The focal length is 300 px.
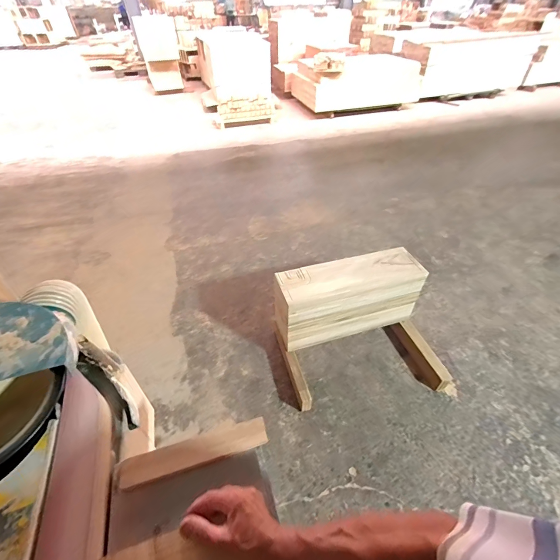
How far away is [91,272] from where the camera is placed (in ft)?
7.38

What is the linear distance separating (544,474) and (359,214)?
1.77 meters

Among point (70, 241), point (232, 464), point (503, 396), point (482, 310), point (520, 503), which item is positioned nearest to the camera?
point (232, 464)

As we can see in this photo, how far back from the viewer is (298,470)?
1.22 metres

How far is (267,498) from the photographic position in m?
0.49

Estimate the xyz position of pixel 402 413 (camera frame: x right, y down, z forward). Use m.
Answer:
(0.552, 0.605, 1.359)

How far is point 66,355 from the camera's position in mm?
424

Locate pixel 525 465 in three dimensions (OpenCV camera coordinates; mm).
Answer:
(966, 731, 1184)

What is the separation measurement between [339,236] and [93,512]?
2167mm

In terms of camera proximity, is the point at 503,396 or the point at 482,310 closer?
the point at 503,396

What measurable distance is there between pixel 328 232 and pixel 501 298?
4.014 ft

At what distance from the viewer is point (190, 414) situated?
142.2 centimetres

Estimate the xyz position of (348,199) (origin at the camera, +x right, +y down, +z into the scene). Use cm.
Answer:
(53.2, -62.7, 233.5)

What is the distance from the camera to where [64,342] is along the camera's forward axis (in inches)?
17.05

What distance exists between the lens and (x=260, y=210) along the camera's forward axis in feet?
8.36

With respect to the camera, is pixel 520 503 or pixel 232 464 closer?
pixel 232 464

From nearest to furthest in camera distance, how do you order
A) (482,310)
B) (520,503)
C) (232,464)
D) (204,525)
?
(204,525) < (232,464) < (520,503) < (482,310)

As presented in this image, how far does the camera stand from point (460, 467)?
1.20 metres

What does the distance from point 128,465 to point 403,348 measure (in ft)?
4.52

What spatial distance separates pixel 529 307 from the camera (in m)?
1.67

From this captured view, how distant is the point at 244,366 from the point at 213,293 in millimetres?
564

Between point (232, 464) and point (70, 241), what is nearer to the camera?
point (232, 464)

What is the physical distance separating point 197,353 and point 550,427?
1.63 metres
